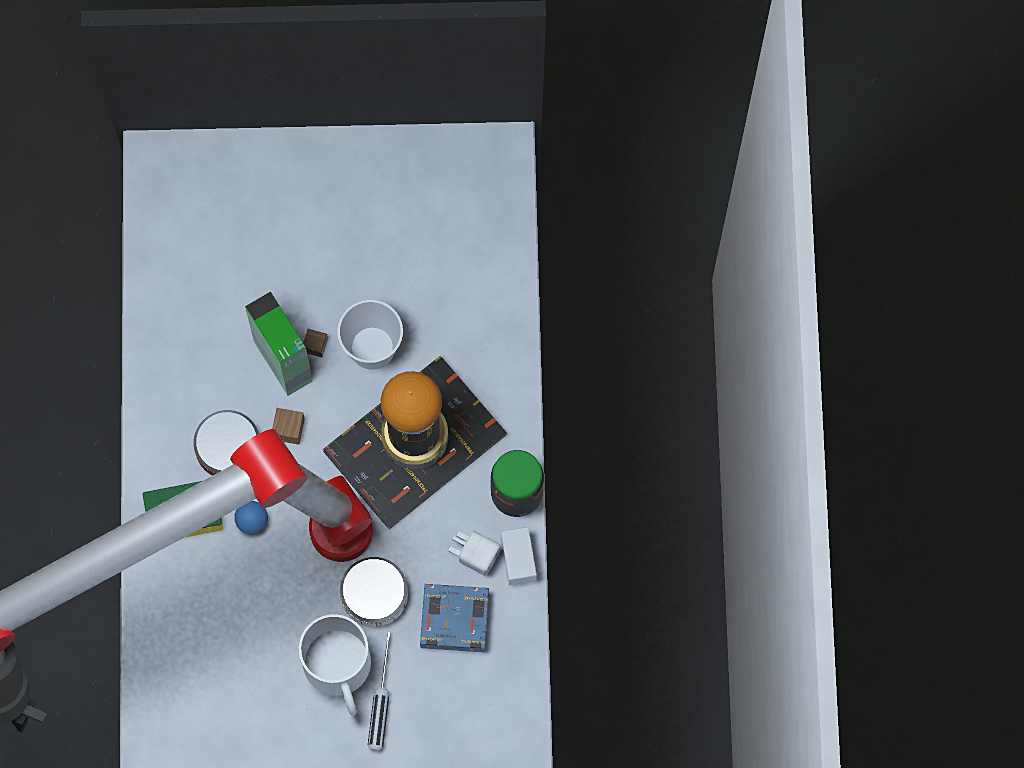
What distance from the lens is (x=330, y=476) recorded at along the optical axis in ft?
14.108

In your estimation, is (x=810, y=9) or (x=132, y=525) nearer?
(x=132, y=525)

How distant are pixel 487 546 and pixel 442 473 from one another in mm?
119

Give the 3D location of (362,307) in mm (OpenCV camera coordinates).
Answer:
(-191, -98, 4290)

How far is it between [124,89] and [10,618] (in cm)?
78.8

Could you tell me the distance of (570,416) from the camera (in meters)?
5.157

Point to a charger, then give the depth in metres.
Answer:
[476, 551], 4.235 metres

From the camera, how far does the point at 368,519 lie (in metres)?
4.152

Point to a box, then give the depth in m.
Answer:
[279,343], 4.175 m

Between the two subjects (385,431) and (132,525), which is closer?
(132,525)

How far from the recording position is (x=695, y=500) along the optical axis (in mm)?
5123

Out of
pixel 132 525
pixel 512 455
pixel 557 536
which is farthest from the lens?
pixel 557 536

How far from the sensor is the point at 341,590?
4228mm

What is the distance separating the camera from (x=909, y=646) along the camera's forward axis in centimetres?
506.6

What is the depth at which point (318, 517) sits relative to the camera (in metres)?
4.040

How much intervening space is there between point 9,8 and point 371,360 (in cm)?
135.9

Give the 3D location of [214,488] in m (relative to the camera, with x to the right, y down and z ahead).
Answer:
(-0.334, 0.117, 3.772)

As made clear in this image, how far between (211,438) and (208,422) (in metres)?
0.021

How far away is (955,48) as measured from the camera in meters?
5.317
